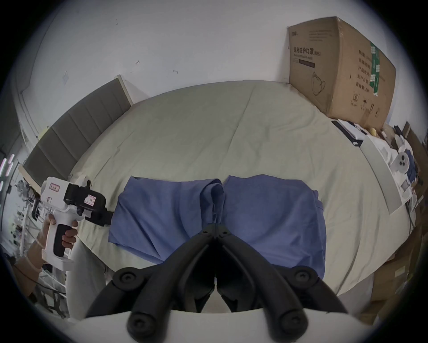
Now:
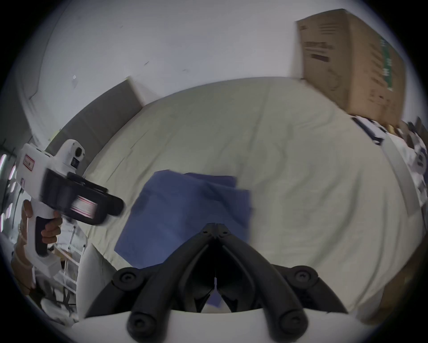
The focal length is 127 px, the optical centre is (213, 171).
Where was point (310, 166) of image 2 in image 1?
[284, 165]
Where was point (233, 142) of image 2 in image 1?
[212, 143]
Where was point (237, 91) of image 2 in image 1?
[222, 94]
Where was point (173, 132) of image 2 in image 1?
[158, 132]
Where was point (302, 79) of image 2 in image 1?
[287, 83]
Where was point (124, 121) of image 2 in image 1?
[111, 120]
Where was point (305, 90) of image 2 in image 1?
[289, 94]
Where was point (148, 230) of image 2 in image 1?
[132, 223]
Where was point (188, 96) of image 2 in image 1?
[174, 97]
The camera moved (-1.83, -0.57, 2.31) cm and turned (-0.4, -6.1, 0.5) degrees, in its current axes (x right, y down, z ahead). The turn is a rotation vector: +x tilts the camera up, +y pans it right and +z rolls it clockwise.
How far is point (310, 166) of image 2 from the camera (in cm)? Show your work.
Match in image 1: (284, 165)
Lens distortion: too large to triangulate
Estimated depth ≈ 21.3 cm
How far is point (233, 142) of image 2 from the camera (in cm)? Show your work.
Match in image 1: (212, 143)
Lens distortion: small
Without the rotation = (212, 143) rotated by (0.4, 6.1, -0.5) degrees = (225, 142)
Disparity in x = 225 − 233 = -8 px, too small to triangulate
Estimated depth ≈ 31.1 cm
